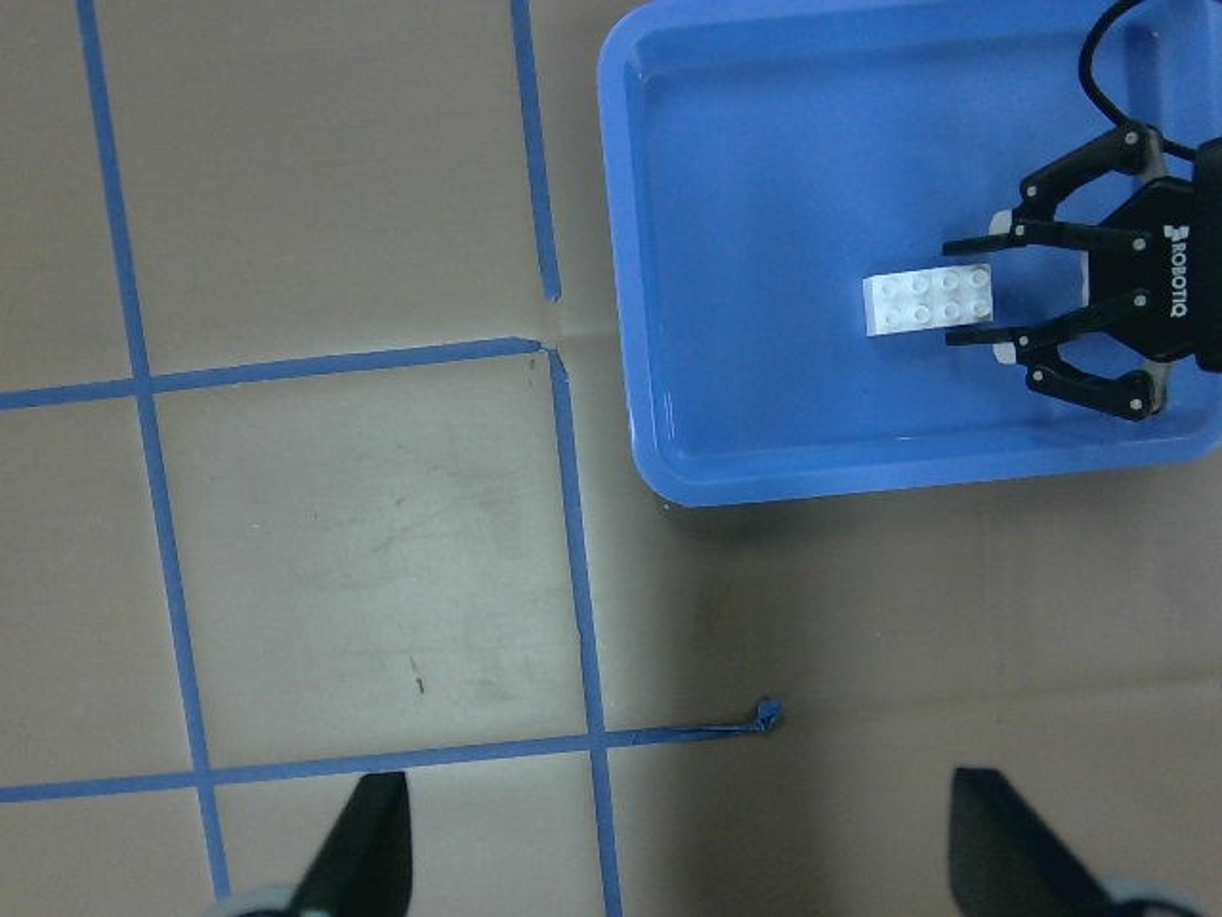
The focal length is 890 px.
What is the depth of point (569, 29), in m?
0.490
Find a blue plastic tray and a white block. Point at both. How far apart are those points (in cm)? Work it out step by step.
Blue plastic tray: pixel (799, 148), depth ≈ 49.6 cm
White block: pixel (944, 297), depth ≈ 48.6 cm
Difference across the image ≈ 11.5 cm
Depth difference = 49.6 − 48.6 = 1.0 cm
Straight-line distance = √(difference across the image² + depth difference²) = √(11.5² + 1.0²) = 11.5 cm
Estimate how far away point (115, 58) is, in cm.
49.3
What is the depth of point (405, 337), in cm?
50.9
